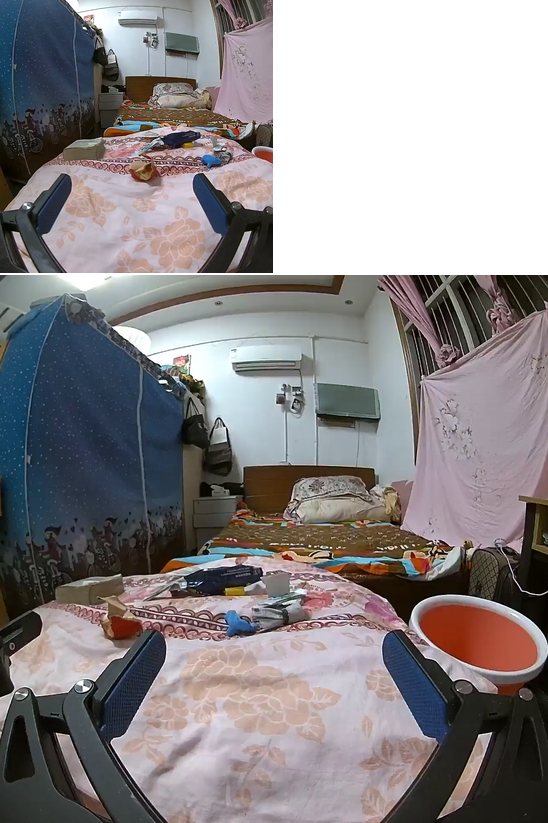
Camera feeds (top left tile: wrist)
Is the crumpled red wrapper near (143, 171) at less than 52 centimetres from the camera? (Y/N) Y
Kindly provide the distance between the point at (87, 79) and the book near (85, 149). 146.0 centimetres
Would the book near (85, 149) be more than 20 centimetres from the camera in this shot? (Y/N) Y
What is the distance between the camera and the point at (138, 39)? 238.7 centimetres
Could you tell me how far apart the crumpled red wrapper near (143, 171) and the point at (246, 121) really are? 160.7 centimetres
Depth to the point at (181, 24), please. 224.3 centimetres
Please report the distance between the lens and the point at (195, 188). 10.5 centimetres
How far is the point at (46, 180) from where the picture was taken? 23.3 centimetres
